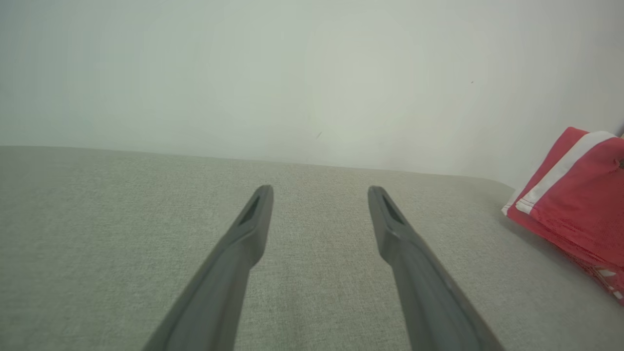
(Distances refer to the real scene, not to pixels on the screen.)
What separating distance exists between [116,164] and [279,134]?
33.0cm

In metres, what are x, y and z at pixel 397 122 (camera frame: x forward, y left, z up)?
(0.616, -0.221, 0.165)

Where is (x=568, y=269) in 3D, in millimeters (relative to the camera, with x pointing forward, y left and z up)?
(300, -349, -115)

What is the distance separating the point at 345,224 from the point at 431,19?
0.520 meters

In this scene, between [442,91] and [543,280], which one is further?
[442,91]

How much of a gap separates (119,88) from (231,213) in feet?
1.303

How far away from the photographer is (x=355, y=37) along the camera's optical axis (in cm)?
48.7

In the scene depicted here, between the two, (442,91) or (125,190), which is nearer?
(125,190)

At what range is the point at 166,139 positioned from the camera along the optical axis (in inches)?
19.66

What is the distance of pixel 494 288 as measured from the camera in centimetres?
23.9

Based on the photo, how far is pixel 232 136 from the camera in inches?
20.97

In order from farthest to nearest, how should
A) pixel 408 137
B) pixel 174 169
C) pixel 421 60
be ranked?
pixel 408 137 → pixel 421 60 → pixel 174 169

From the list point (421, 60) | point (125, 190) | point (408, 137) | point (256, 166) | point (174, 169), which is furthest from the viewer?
point (408, 137)

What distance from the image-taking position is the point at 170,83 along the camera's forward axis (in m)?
0.449

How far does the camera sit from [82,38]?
0.378 meters

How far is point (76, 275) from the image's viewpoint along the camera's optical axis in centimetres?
16.0

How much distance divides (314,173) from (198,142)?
0.302 m

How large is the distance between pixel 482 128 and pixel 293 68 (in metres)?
0.595

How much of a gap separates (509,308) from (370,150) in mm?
472

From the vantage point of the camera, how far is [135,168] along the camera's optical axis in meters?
0.287

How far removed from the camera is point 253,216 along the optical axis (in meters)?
0.089

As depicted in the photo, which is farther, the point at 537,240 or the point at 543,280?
the point at 537,240

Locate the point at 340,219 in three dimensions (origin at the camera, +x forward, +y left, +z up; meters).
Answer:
(0.279, -0.032, -0.040)
